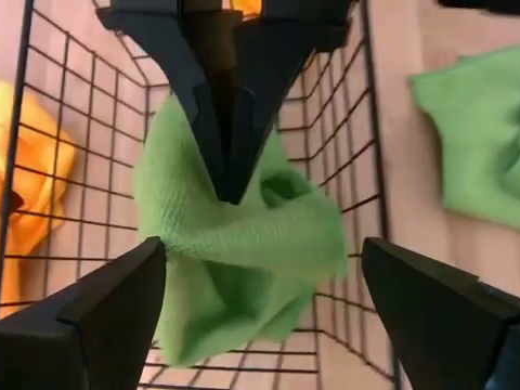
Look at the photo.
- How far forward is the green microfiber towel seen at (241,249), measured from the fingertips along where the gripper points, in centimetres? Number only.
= 1.4
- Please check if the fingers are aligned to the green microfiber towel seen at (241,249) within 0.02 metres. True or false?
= true
